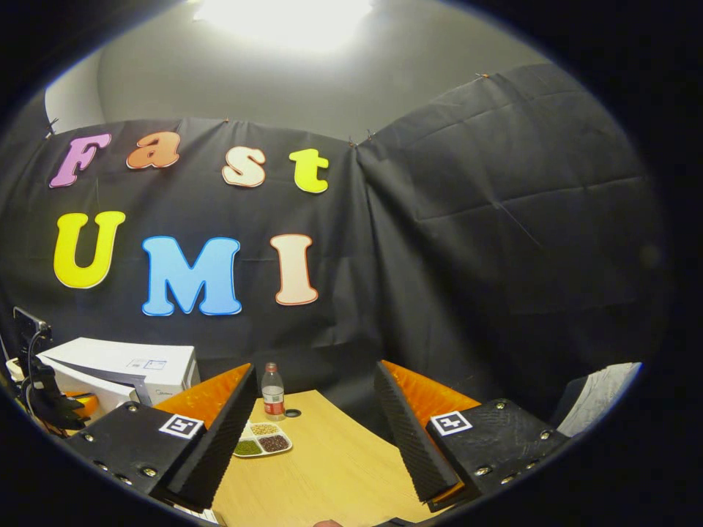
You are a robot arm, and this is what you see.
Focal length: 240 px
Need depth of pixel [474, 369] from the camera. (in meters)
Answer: 0.639 m
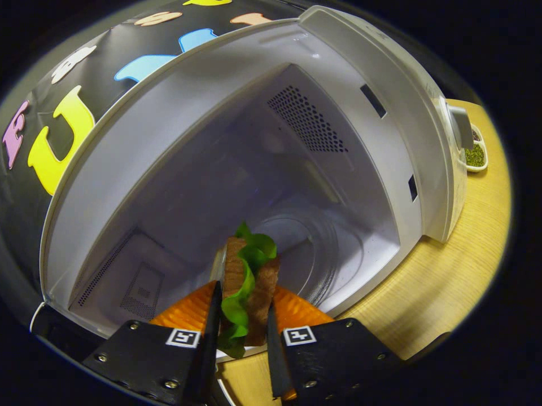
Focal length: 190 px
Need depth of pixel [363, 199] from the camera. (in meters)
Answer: 0.135 m
